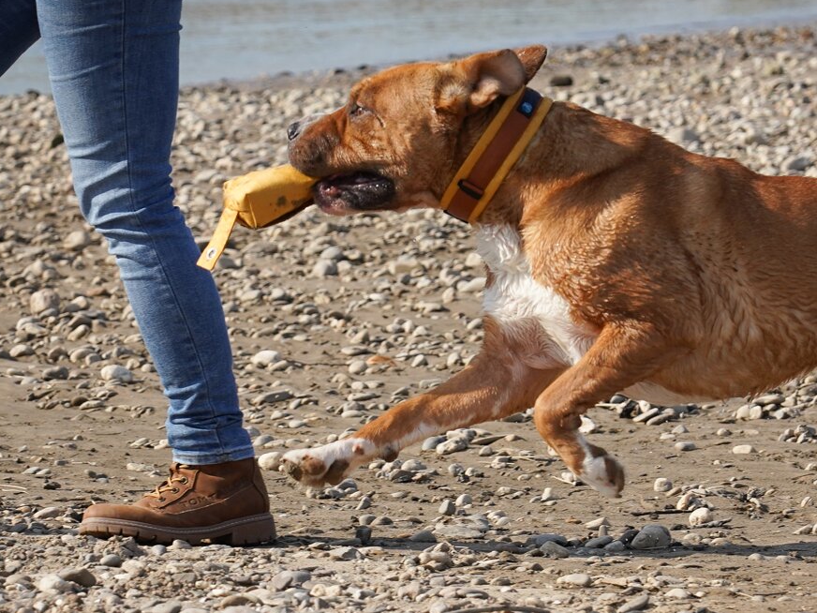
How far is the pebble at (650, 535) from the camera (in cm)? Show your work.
Edges: (629, 543), (671, 538)
Actual size ≈ 13.4 cm
Size in the image = √((671 − 629)² + (543 − 538)²) = 42 px
Focal length ≈ 3050 px
Depth = focal length × actual size ÷ size in the image = 3050 × 13.4 ÷ 42 = 973.1 cm
